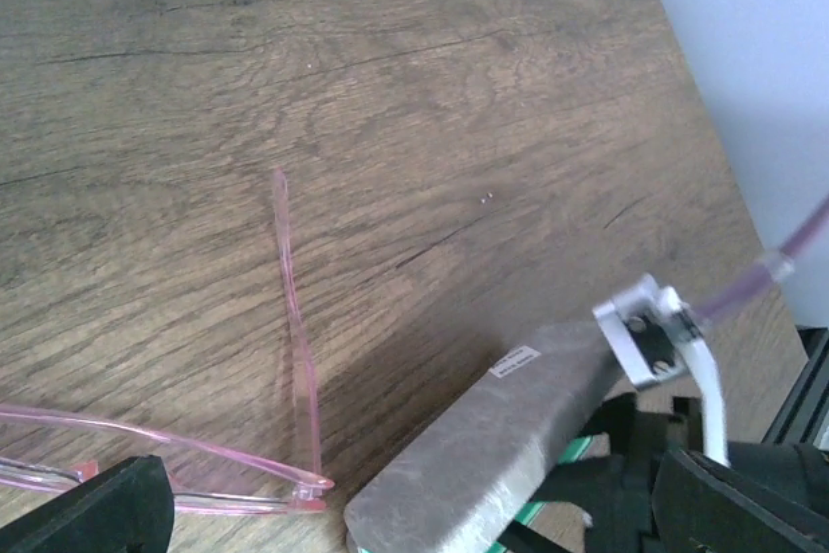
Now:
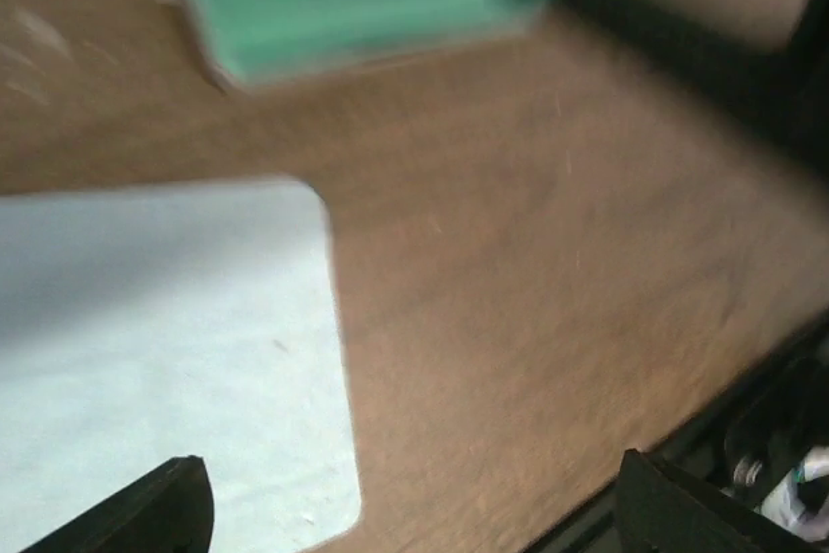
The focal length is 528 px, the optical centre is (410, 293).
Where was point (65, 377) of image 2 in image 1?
out of view
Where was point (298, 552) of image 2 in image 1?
out of view
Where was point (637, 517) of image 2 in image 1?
on the gripper
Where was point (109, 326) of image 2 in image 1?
out of view
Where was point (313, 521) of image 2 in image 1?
out of view
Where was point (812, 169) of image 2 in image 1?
moved
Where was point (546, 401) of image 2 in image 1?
out of view
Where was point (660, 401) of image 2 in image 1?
out of view
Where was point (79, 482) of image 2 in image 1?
out of view
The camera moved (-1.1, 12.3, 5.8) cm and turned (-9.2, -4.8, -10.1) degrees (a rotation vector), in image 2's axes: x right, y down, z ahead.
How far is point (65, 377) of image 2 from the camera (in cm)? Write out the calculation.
In image 1: out of view, so can't triangulate
Depth by eye ≈ 16.1 cm
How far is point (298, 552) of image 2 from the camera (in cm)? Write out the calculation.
In image 1: out of view, so can't triangulate
Depth by eye ≈ 20.1 cm
